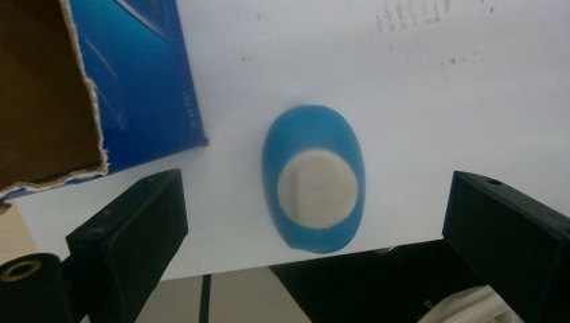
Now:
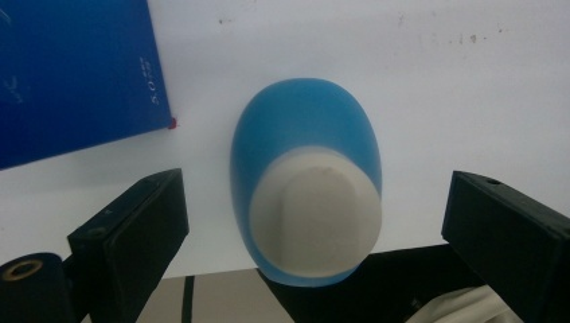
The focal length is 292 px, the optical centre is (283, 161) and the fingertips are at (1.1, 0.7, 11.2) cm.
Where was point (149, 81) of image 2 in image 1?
[189, 109]
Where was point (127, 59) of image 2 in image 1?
[172, 93]
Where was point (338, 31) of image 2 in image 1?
[336, 61]
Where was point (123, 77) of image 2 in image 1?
[171, 105]
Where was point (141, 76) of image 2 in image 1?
[183, 105]
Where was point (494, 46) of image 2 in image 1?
[471, 66]
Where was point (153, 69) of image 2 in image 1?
[192, 99]
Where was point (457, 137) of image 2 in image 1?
[446, 146]
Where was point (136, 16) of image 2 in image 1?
[178, 59]
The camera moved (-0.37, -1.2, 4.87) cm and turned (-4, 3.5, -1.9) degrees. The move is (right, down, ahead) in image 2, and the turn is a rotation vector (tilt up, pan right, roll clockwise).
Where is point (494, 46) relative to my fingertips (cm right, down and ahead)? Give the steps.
Same point in image 1: (471, 66)
Lens distortion: small
Corrected for the turn = (471, 66) rotated by (4, -3.5, 1.9) degrees = (454, 53)
Disparity in x = 454 - 494 = -40 px
Pixels from centre = 454 - 283 = 171 px
Depth = (focal length * move right - pixels from centre * move ahead) / disparity = (292 * (-0.37) - 171 * 4.87) / (-40) = (-108.04 - 832.77) / (-40) = -940.81 / (-40) = 23.5 cm
Right of the camera: about 17.1 cm
Down from the camera: about -9.4 cm
From the fingertips = (right, down, depth) - fingertips = (17.1, -9.4, 23.5) - (1.1, 0.7, 11.2) = (16.0, -10.1, 12.3) cm
If I closed now, would that point be between the fingertips? no
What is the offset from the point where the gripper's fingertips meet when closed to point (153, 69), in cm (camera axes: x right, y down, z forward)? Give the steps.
Same point in image 1: (192, 99)
Lens distortion: small
Corrected for the turn = (192, 99) rotated by (4, -3.5, 1.9) degrees = (173, 72)
Disparity in x = 173 - 153 = 20 px
Pixels from centre = 173 - 283 = -110 px
Depth = (focal length * move right - pixels from centre * move ahead) / disparity = (292 * (-0.37) - (-110) * 4.87) / 20 = (-108.04 - (-535.7)) / 20 = 427.66 / 20 = 21.4 cm
Right of the camera = (x - centre x) * depth / focal length = (153 - 283) * 21.4 / 292 = -9.5 cm
Down from the camera = (y - centre y) * depth / focal length = (69 - 161) * 21.4 / 292 = -6.7 cm
From the fingertips = (right, down, depth) - fingertips = (-9.5, -6.7, 21.4) - (1.1, 0.7, 11.2) = (-10.6, -7.4, 10.2) cm
If I closed now, would that point be between the fingertips? no
